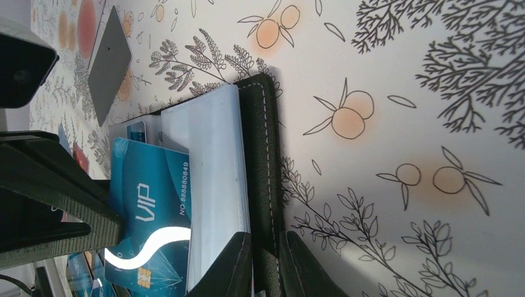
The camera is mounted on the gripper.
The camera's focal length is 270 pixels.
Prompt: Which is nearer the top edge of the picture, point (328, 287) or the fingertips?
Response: The fingertips are nearer the top of the picture than point (328, 287).

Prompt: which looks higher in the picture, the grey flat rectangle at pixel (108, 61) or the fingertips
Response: The grey flat rectangle at pixel (108, 61) is higher in the picture.

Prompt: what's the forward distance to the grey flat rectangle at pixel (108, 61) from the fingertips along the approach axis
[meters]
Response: 0.145 m along the approach axis.

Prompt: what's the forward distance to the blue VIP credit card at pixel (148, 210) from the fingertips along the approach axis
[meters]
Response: 0.039 m along the approach axis.

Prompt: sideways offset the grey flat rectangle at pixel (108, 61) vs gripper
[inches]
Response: I'd say 5.1 in left.

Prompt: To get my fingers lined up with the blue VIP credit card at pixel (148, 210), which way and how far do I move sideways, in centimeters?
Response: Should be 6.3 cm left.

